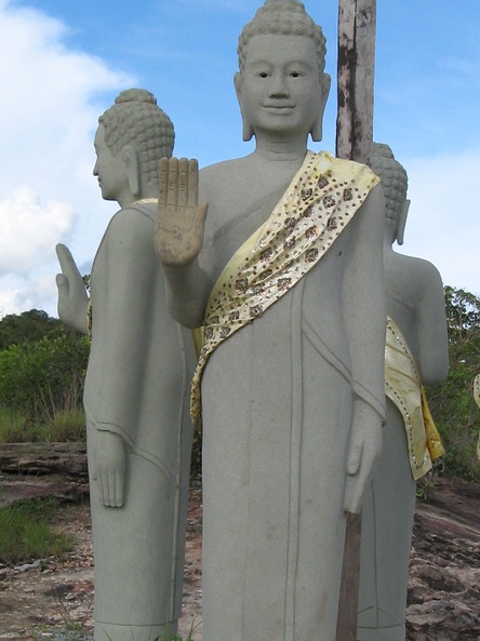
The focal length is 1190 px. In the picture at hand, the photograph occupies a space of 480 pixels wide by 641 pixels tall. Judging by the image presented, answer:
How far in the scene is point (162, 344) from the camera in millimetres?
3975

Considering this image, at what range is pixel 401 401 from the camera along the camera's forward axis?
14.3 ft

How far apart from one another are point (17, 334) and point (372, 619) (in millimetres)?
18535

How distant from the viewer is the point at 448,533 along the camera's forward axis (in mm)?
9240

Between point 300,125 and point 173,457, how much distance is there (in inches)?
46.7

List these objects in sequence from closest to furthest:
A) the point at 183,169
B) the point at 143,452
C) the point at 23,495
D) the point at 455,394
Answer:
the point at 183,169 < the point at 143,452 < the point at 23,495 < the point at 455,394

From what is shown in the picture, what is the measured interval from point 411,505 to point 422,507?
19.0 feet

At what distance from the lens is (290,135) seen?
3667mm

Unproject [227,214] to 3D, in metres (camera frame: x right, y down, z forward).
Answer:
(-0.04, -0.32, 3.58)

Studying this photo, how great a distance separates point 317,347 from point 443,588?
4.92 metres

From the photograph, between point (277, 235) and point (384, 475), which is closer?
point (277, 235)

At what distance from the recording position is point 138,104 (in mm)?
4403

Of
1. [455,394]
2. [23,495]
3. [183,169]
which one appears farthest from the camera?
[455,394]

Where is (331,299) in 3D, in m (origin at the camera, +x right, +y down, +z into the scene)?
(0.27, -0.06, 3.50)

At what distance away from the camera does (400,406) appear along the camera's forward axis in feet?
14.3

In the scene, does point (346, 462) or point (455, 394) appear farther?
point (455, 394)

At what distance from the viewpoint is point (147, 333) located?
13.0 feet

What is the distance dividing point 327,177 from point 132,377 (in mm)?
937

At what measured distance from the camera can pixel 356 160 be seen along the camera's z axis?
404cm

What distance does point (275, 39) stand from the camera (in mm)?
3632

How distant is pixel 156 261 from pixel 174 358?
0.33 meters

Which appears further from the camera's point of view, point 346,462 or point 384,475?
point 384,475

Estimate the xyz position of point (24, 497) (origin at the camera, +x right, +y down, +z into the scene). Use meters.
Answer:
(-1.68, 1.39, 9.22)
